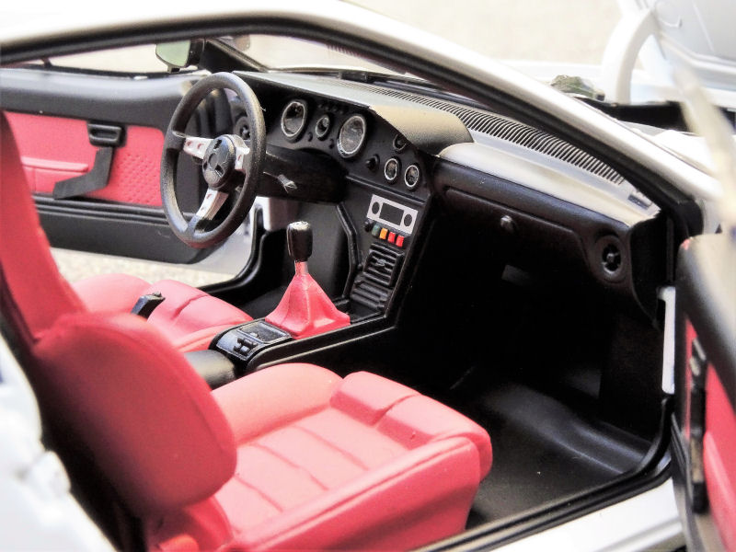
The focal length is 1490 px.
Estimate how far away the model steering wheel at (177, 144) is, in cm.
16.8
